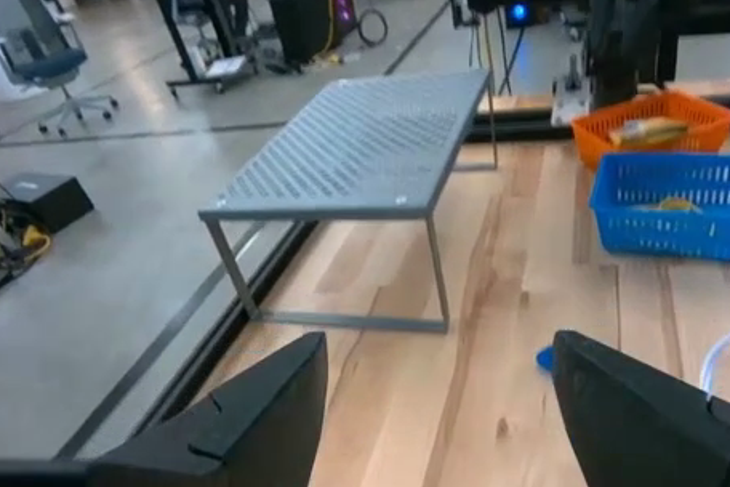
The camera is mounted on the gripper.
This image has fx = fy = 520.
(1) Left of the end effector or right of it, where's the grey perforated stand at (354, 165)? Tell me briefly.
Solution: Left!
(2) How far forward until the jaws are level with the grey perforated stand? Tell me briefly.
Solution: 0.379 meters in the pointing direction.
